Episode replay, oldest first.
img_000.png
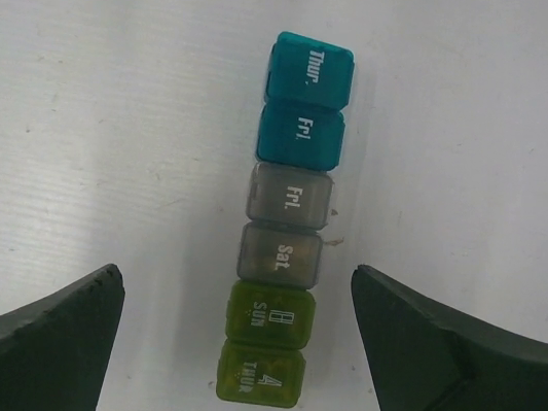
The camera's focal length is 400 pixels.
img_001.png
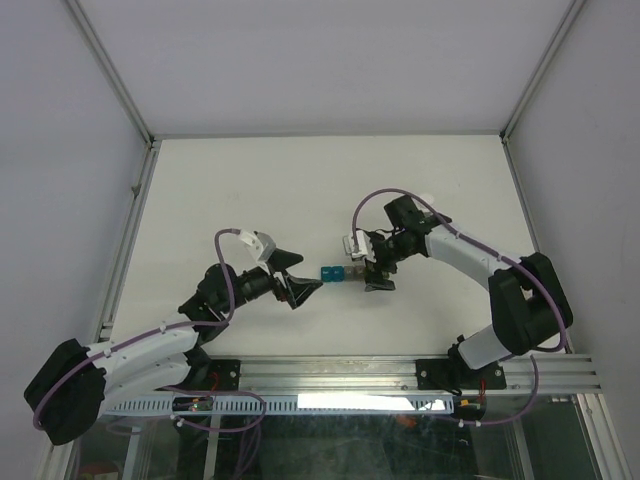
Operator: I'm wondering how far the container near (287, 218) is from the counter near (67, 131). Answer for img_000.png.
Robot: Roughly 4.7in.
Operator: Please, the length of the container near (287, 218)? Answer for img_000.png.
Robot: Roughly 1.5in.
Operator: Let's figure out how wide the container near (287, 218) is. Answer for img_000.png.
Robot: Roughly 1.1in.
